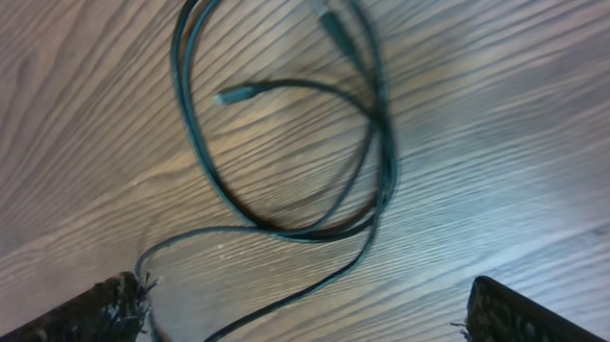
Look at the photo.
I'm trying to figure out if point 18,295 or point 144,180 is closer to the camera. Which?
point 144,180
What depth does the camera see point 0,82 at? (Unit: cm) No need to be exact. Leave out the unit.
27
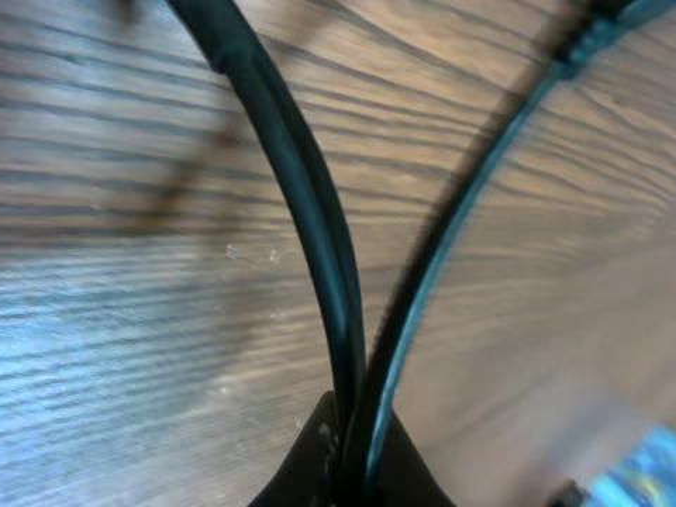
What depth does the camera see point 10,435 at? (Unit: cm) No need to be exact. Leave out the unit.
10
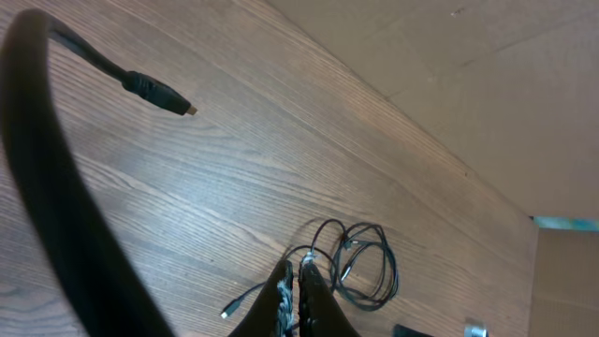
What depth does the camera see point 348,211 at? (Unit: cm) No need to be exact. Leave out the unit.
59
